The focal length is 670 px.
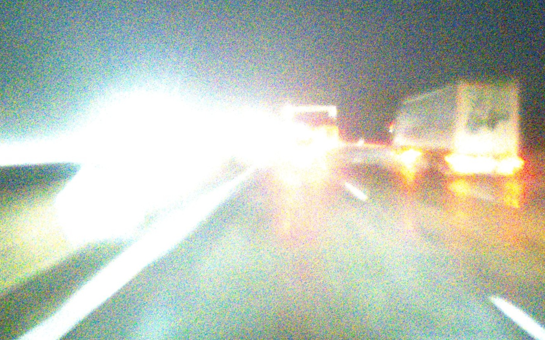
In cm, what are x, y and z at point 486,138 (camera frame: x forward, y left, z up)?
(2618, -853, 121)

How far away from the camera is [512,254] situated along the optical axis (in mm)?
9096

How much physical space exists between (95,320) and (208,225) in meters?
5.90

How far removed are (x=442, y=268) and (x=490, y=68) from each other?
64.4ft

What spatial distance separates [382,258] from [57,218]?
426 cm

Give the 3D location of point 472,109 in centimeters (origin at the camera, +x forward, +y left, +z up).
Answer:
(2601, -794, 229)

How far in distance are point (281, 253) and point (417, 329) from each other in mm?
3733

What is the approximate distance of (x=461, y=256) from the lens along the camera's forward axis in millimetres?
8914

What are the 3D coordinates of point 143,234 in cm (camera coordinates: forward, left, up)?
(1075, 204, -98)

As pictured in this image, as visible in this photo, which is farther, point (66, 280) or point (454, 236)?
point (454, 236)

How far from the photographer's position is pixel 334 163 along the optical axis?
30782 millimetres

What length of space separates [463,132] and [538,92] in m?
3.35

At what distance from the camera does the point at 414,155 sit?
121ft

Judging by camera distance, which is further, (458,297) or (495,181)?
(495,181)

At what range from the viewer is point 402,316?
601cm

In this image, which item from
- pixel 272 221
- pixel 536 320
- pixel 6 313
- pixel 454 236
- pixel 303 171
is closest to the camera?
pixel 536 320

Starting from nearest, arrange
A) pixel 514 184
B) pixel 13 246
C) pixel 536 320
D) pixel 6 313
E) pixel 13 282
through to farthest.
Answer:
pixel 536 320 < pixel 6 313 < pixel 13 282 < pixel 13 246 < pixel 514 184

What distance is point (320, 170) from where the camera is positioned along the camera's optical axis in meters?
30.9

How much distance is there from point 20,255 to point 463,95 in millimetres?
21737

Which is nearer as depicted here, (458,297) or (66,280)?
(458,297)

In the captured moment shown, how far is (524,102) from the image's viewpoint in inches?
1023

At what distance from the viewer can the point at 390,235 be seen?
1083cm

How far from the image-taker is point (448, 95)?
86.1ft
